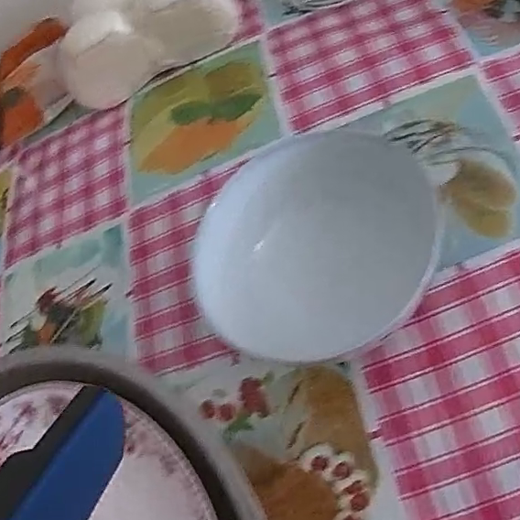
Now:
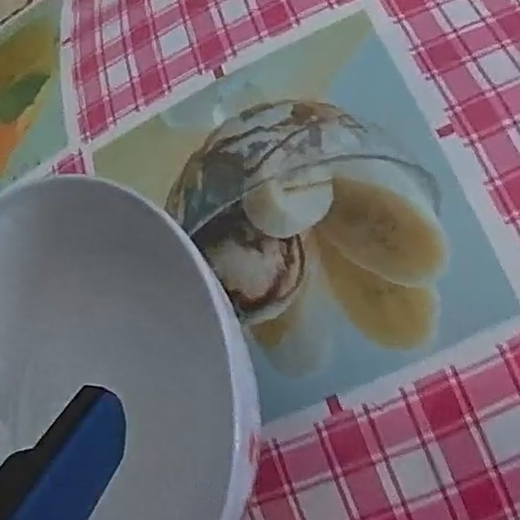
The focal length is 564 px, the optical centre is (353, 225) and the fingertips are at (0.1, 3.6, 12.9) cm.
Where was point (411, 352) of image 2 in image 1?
[501, 239]
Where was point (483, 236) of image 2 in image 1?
out of view
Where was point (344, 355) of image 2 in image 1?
[465, 242]
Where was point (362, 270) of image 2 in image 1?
[474, 202]
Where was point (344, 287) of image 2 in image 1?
[464, 211]
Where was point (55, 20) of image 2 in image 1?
[258, 61]
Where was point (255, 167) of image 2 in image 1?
[414, 152]
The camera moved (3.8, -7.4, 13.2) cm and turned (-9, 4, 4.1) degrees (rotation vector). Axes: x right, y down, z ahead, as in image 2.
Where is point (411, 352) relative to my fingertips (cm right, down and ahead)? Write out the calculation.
In image 1: (501, 239)
Lens distortion: small
Without the rotation = (501, 239) rotated by (9, -4, -4.1) degrees = (458, 141)
Shift in y = 141 - 352 = -211 px
Pixels from centre = 141 - 225 = -84 px
Depth = (focal length * move down - pixels from centre * move ahead) / shift = (564 * (-7.4) - (-84) * 13.2) / (-211) = (-4173.6 - (-1108.8)) / (-211) = -3064.8 / (-211) = 14.5 cm
Right of the camera = (x - centre x) * depth / focal length = (411 - 353) * 14.5 / 564 = 1.5 cm
Down from the camera = (y - centre y) * depth / focal length = (352 - 225) * 14.5 / 564 = 3.3 cm
Offset = (right, down, depth) - fingertips = (1.5, 3.3, 14.5) - (0.1, 3.6, 12.9) = (1.4, -0.3, 1.6) cm
Between the fingers? no
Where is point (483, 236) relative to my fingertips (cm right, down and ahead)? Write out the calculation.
In image 1: out of view, so can't triangulate
Depth by eye ~ 15.0 cm
Right of the camera = (x - centre x) * depth / focal length = (483 - 353) * 15.0 / 564 = 3.5 cm
Down from the camera = (y - centre y) * depth / focal length = (236 - 225) * 15.0 / 564 = 0.3 cm
Offset = (right, down, depth) - fingertips = (3.5, 0.3, 15.0) - (0.1, 3.6, 12.9) = (3.4, -3.3, 2.1) cm
Between the fingers? no
